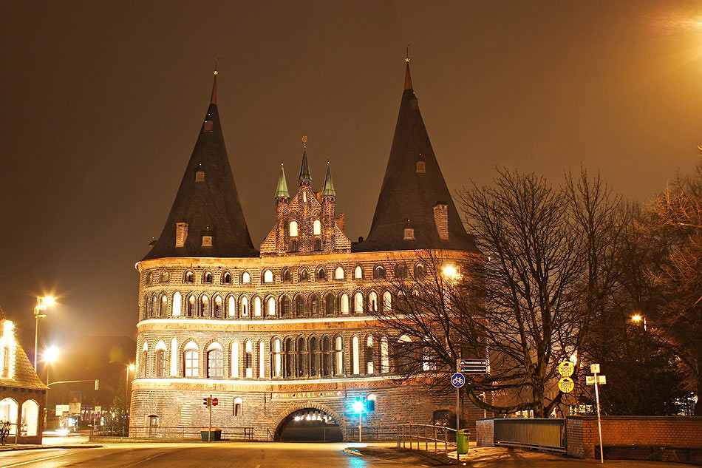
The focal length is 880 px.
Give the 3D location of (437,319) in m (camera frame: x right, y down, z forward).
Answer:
(3.84, 3.80, 39.22)

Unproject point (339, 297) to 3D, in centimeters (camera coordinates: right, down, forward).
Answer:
(-88, 488, 6738)

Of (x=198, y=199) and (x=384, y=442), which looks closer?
(x=384, y=442)

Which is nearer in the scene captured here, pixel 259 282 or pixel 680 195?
pixel 680 195

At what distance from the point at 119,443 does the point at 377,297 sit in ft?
72.9

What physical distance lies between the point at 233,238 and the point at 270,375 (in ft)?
38.3

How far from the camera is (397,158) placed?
2832 inches

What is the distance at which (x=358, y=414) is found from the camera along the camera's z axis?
65312mm

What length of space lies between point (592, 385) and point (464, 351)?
232 inches

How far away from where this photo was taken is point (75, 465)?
25.9m

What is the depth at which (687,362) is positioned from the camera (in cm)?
3731

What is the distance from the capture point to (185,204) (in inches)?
2830

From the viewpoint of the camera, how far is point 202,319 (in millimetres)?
67688

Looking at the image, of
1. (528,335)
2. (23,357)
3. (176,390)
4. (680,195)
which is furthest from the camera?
(176,390)

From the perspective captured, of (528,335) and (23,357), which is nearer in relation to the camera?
(528,335)

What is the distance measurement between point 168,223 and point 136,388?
13441 millimetres

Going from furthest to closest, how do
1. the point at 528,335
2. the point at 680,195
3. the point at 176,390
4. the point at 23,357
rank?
the point at 176,390
the point at 23,357
the point at 528,335
the point at 680,195

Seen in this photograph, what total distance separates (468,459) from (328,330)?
38.5 m

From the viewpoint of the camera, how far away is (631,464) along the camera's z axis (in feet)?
82.9

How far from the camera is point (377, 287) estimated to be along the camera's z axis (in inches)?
2625

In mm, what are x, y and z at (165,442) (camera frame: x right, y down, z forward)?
(-11996, 13504, 56906)

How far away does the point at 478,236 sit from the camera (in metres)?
39.0

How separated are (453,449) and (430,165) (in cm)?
3830
